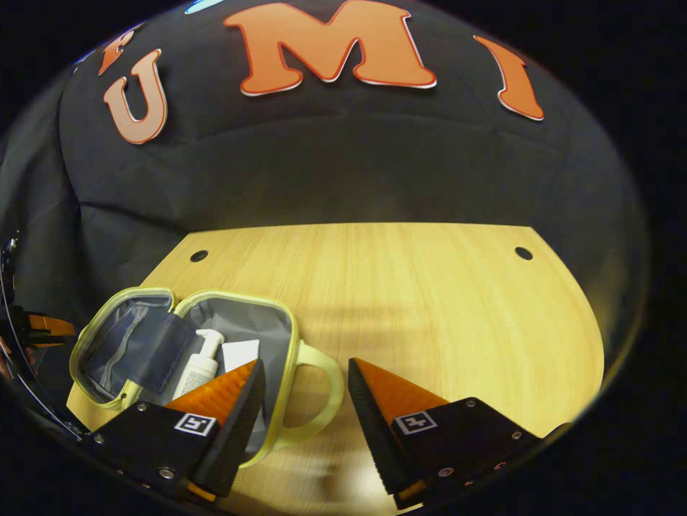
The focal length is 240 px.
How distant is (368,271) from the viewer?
0.413 metres

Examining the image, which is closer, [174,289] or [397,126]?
[397,126]

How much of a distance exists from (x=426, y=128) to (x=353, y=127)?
13.3 centimetres

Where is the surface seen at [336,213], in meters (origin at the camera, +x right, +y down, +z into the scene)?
(-0.013, -0.112, 0.510)

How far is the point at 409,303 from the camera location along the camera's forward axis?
35.0 centimetres

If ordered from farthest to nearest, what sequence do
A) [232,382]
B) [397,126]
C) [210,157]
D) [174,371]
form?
[210,157]
[397,126]
[174,371]
[232,382]

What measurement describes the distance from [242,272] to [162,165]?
357mm

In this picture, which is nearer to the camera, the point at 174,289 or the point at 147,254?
the point at 174,289

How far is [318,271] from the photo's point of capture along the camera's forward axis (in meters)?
0.418

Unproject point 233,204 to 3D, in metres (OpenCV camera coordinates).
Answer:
(-0.253, -0.146, 0.483)

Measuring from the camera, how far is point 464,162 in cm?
37.2

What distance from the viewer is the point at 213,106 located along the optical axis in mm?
280

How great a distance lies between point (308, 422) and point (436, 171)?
50.4 centimetres

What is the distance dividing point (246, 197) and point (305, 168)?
0.532 ft

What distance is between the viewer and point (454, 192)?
436mm

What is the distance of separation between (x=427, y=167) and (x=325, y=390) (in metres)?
0.450

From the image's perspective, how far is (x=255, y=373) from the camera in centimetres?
11.4

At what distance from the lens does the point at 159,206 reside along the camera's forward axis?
1.498 feet

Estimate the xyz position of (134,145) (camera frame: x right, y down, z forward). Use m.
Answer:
(-0.468, -0.317, 0.302)

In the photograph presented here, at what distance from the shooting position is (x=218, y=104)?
0.279 meters

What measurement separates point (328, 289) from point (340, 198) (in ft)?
0.731

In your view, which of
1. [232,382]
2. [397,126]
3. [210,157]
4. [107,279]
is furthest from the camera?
[107,279]

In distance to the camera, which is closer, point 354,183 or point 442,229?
point 354,183
